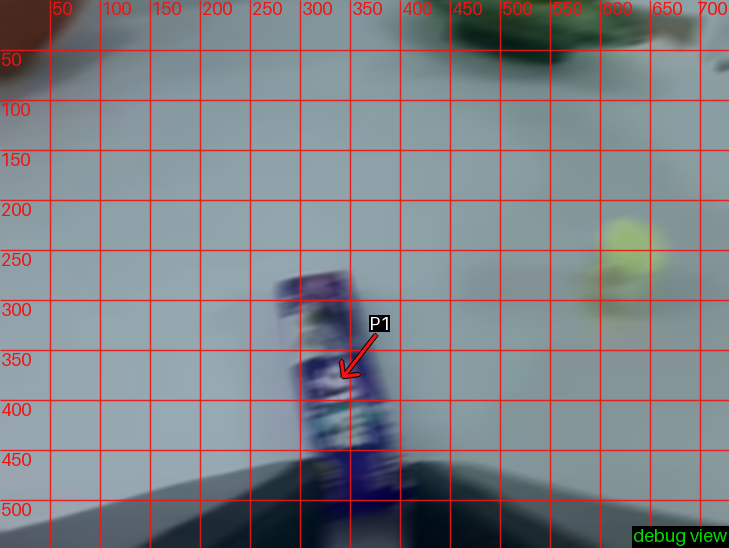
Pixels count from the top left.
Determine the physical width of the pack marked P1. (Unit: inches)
Probably around 0.8 inches.
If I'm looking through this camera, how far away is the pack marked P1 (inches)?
About 4.6 inches from the camera.
